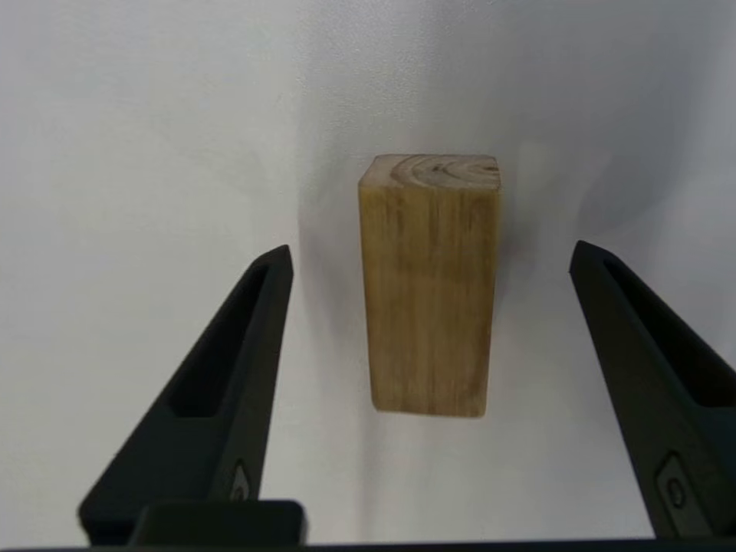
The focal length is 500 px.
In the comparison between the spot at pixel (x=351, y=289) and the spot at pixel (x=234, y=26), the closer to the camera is the spot at pixel (x=234, y=26).
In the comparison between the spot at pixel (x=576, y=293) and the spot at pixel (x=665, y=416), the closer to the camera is the spot at pixel (x=665, y=416).
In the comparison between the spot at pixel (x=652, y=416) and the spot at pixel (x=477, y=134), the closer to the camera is the spot at pixel (x=652, y=416).
